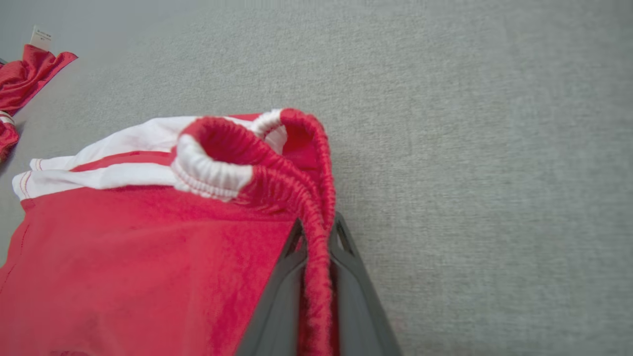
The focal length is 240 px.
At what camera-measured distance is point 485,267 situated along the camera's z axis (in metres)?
0.108

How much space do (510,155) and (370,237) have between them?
3.20 inches

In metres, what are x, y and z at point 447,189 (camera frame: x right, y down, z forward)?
(0.066, -0.004, 0.122)

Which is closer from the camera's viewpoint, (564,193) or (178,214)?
(564,193)

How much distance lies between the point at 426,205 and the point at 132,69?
1.034ft

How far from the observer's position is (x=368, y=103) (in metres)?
0.151

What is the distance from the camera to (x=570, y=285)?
98 mm

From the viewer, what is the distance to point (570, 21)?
0.448 feet

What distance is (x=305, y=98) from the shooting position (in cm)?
16.5

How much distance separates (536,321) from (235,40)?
0.281 meters

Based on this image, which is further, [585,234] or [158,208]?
[158,208]

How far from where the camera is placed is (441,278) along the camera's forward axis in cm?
11.1

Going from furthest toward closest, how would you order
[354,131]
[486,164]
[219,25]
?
[219,25] > [354,131] > [486,164]

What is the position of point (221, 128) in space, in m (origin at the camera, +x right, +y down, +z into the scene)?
(-0.039, -0.028, 0.100)

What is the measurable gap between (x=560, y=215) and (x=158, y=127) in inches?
9.19

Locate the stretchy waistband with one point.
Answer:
[222,173]

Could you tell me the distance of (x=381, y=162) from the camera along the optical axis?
0.135 meters

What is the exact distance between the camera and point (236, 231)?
125 mm
